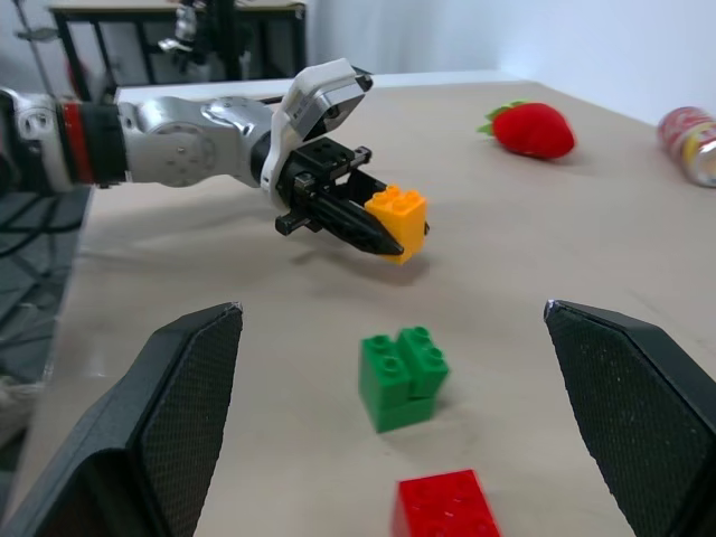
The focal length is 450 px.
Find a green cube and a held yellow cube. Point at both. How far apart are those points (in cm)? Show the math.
Green cube: pixel (403, 375), depth ~ 20.1 cm
Held yellow cube: pixel (401, 220), depth ~ 28.5 cm
Offset across the image ~ 7.9 cm
Depth offset = 28.5 - 20.1 = 8.4 cm
Total distance = sqrt(offset across the image**2 + depth offset**2) = sqrt(7.9**2 + 8.4**2) = 11.5 cm
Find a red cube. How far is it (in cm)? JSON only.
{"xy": [446, 510], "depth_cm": 15.1}
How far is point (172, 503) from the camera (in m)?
0.064
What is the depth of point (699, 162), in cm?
48.3
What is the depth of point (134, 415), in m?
0.059
